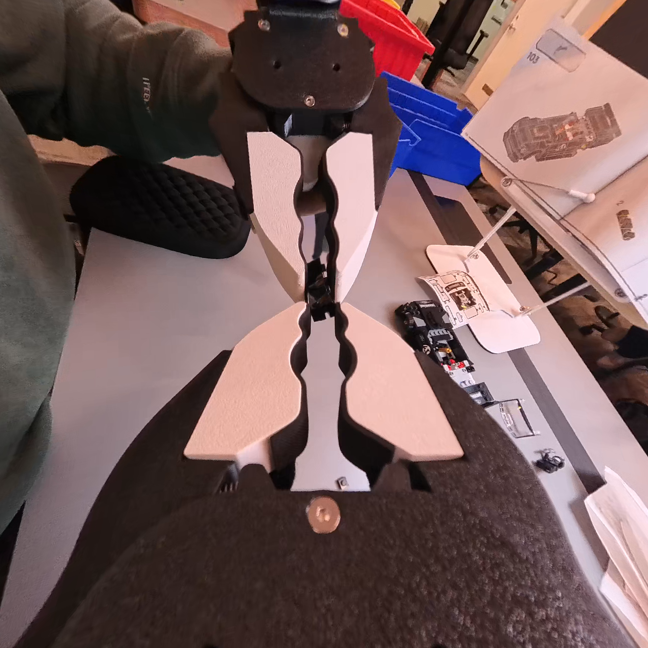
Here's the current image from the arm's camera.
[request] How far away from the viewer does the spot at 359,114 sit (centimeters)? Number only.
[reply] 14.5
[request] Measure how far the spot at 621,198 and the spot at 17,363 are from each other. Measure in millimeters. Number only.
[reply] 566
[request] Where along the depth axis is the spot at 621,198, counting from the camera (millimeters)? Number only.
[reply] 295
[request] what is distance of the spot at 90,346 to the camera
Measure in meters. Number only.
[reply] 0.237
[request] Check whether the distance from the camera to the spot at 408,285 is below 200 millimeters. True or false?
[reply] False
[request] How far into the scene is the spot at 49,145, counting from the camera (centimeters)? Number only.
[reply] 33.0
